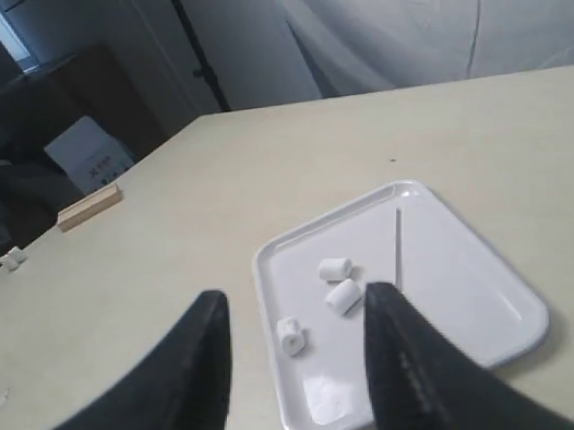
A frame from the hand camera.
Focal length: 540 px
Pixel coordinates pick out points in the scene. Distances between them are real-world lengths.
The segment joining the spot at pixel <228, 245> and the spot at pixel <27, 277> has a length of 13.7 inches.
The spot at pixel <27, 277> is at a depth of 30.8 inches.
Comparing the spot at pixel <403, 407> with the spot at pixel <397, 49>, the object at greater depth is the spot at pixel <397, 49>.
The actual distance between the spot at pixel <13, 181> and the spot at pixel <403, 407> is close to 84.1 inches.
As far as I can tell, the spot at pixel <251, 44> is 54.1 inches from the camera.
